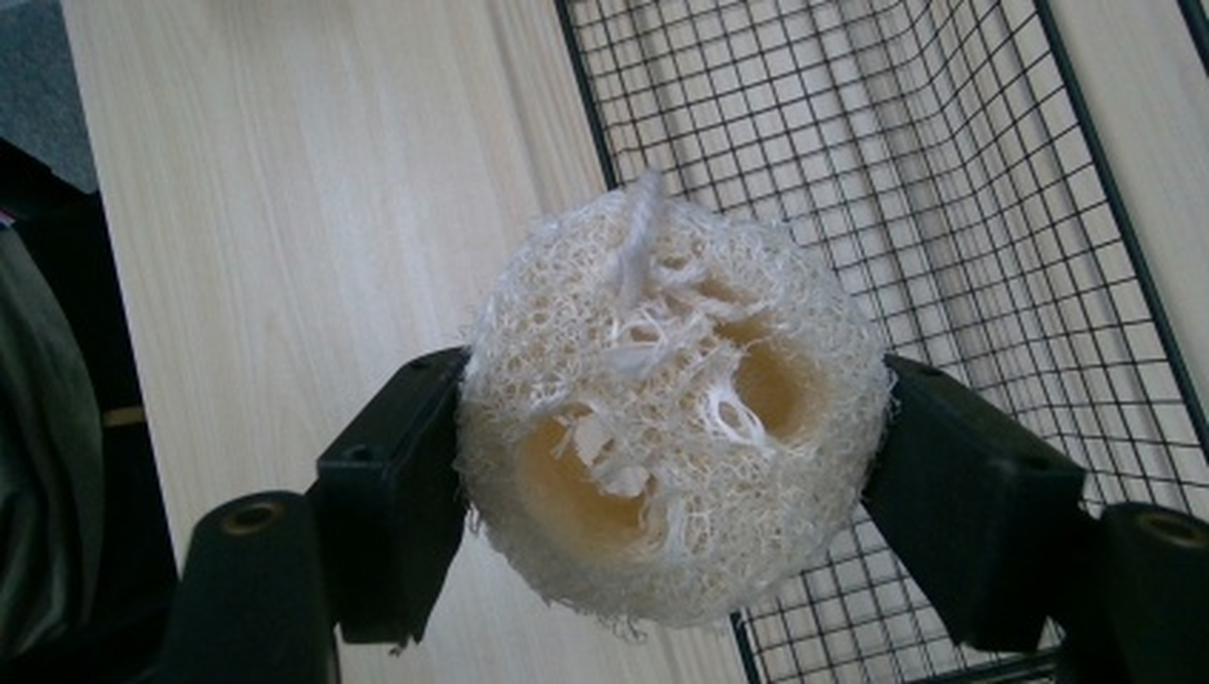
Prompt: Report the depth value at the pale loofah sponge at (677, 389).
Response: 71 mm

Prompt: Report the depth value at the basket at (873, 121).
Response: 270 mm

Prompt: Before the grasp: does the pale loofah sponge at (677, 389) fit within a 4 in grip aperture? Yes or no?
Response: yes

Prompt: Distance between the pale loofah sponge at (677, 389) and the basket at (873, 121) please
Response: 249 mm

